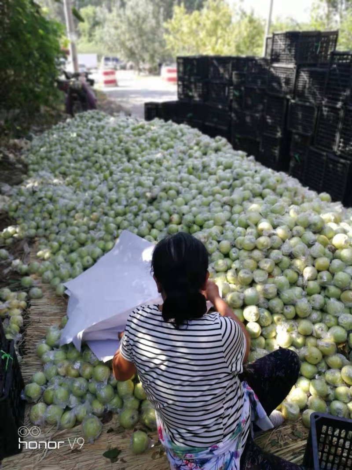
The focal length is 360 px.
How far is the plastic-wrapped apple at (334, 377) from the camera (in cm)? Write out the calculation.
Endpoints: (324, 378), (342, 378)
Real size: about 11.1 cm
Size in the image = 342 - 324 = 18 px
Distance from the camera = focal length * real size / size in the image = 360 * 11.1 / 18 = 222.0 cm
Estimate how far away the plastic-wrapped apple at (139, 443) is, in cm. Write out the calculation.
Endpoints: (139, 430), (139, 454)
Real size: about 14.0 cm
Size in the image = 454 - 430 = 24 px
Distance from the camera = focal length * real size / size in the image = 360 * 14.0 / 24 = 210.0 cm
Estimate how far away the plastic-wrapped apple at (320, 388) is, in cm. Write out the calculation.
Endpoints: (309, 389), (329, 389)
Real size: about 12.3 cm
Size in the image = 329 - 309 = 20 px
Distance from the camera = focal length * real size / size in the image = 360 * 12.3 / 20 = 221.4 cm
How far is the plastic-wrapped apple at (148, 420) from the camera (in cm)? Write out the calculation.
Endpoints: (148, 408), (151, 430)
Real size: about 13.7 cm
Size in the image = sqrt((151 - 148)^2 + (430 - 408)^2) = 22 px
Distance from the camera = focal length * real size / size in the image = 360 * 13.7 / 22 = 224.2 cm
